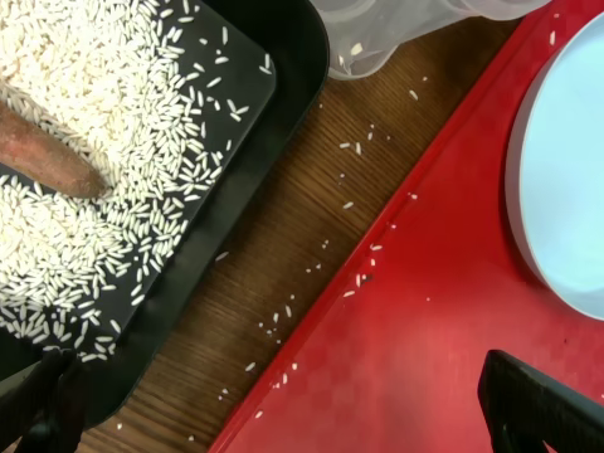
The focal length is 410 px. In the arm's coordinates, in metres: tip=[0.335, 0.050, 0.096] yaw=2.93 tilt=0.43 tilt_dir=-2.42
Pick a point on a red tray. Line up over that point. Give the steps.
Red tray: pixel (389, 345)
Where the gripper would land: (223, 272)
Gap right in the picture: about 0.092 m
Gap up in the picture: about -0.046 m
Picture right, in the arm's axes = (cos(yaw), sin(yaw)) = (cos(2.93), sin(2.93)) = (-0.978, 0.210)
Picture up, in the arm's axes = (-sin(yaw), cos(yaw)) = (-0.210, -0.978)
Move = gap right * picture right + gap up * picture up = 0.092 * (-0.978, 0.210) + (-0.046) * (-0.210, -0.978) = (-0.080, 0.064) m
New position = tip + move = (0.335, 0.050) + (-0.080, 0.064) = (0.255, 0.114) m
Distance to move = sqrt((-0.080)^2 + 0.064^2) = 0.102 m
Lined up before the move (within 0.02 m)? 0.102 >= 0.02, so no
